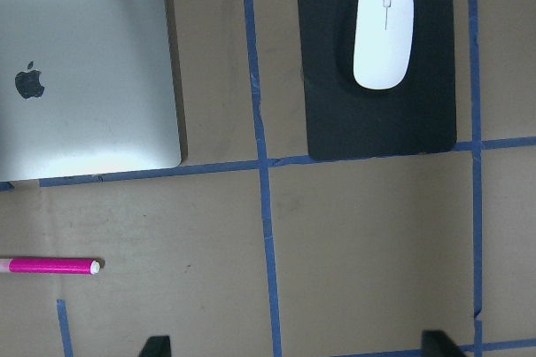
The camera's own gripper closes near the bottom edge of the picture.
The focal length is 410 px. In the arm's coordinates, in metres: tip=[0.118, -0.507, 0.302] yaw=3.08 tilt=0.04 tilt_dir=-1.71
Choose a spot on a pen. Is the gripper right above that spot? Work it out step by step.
Pen: pixel (39, 267)
Going straight down, the gripper lands at: (273, 226)
Offset right in the picture ≈ -0.264 m
Offset up in the picture ≈ -0.039 m
Picture right, in the arm's axes = (cos(yaw), sin(yaw)) = (cos(3.08), sin(3.08)) = (-0.998, 0.062)
Picture up, in the arm's axes = (-sin(yaw), cos(yaw)) = (-0.062, -0.998)
Move = offset right × picture right + offset up × picture up = -0.264 × (-0.998, 0.062) + (-0.039) × (-0.062, -0.998) = (0.266, 0.023) m
Goal = tip + move = (0.118, -0.507) + (0.266, 0.023) = (0.384, -0.484) m
Length of the move = √(0.266² + 0.023²) = 0.267 m
Lined up (within 0.02 m)? 0.267 ≥ 0.02, so no
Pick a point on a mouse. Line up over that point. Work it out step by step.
Mouse: pixel (384, 33)
Going straight down, the gripper lands at: (273, 226)
Offset right in the picture ≈ 0.117 m
Offset up in the picture ≈ 0.203 m
Picture right, in the arm's axes = (cos(yaw), sin(yaw)) = (cos(3.08), sin(3.08)) = (-0.998, 0.062)
Picture up, in the arm's axes = (-sin(yaw), cos(yaw)) = (-0.062, -0.998)
Move = offset right × picture right + offset up × picture up = 0.117 × (-0.998, 0.062) + 0.203 × (-0.062, -0.998) = (-0.129, -0.195) m
Goal = tip + move = (0.118, -0.507) + (-0.129, -0.195) = (-0.011, -0.702) m
Length of the move = √((-0.129)² + (-0.195)²) = 0.234 m
Lined up to begin with (within 0.02 m)? 0.234 ≥ 0.02, so no
